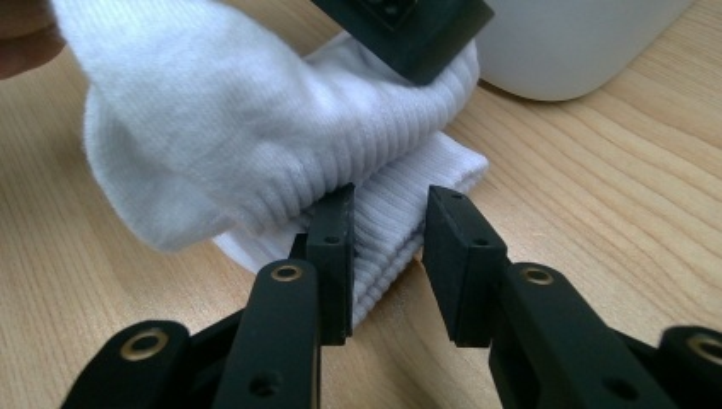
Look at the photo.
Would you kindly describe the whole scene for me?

White ribbed sock fabric is bunched up in front of the open black jaws of a gripper. Another black device is at the top, touching the fabric, and part of a hand shows at the upper left. The rounded base of a pale container is visible at the upper right.

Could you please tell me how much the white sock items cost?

I'm sorry, but the price can't be told from this photo.

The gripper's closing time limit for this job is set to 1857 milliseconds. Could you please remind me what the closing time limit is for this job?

The closing time limit is 1857 milliseconds.

Judging from the image, how far is the point at <477, 172> from the sock at <213, 128>? Tell me briefly.

Around 77 mm, point to point.

Estimate the camera's range to the point at <477, 172>. Tell me briefly.

Maybe 113 mm.

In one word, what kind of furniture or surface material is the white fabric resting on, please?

Wood

